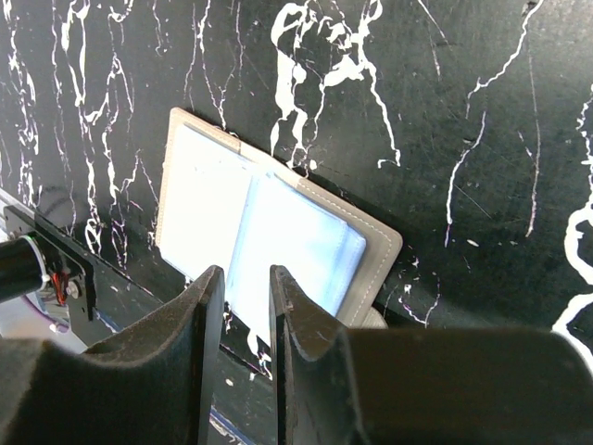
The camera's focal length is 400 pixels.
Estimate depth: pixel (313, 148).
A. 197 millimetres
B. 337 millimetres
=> A
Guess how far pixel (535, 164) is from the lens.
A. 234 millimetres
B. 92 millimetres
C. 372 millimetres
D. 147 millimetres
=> D
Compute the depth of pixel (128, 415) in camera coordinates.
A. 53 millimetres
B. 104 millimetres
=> A
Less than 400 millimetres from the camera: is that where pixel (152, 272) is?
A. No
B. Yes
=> B
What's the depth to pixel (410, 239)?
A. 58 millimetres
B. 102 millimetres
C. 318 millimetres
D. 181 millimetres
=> D
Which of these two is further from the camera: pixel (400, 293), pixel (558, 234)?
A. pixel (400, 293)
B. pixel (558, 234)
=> A
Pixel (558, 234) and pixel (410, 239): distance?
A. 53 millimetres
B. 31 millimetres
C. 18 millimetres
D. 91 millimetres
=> A
